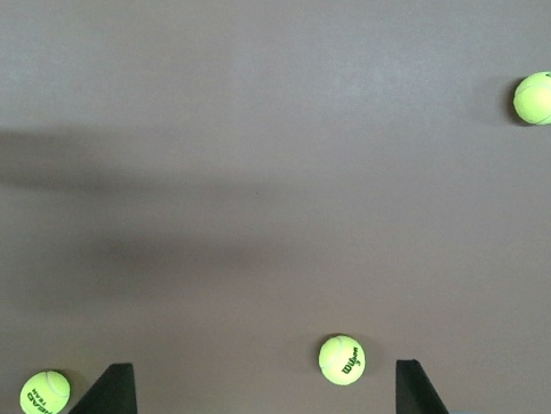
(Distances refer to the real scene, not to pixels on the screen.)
How much is the distance from the point at [364, 120] to the point at [476, 138]? Use a full sentence.
The direct distance between the point at [364, 120] and the point at [476, 138] works out to 16cm.
Depth to the point at [17, 197], please. Use a full sentence.
Along the camera's viewing axis, the point at [17, 197] is 67cm out.
How far away does the point at [230, 269] sit from the point where this was shot? Use a full sentence.
By my estimate, the point at [230, 269] is 67cm from the camera.
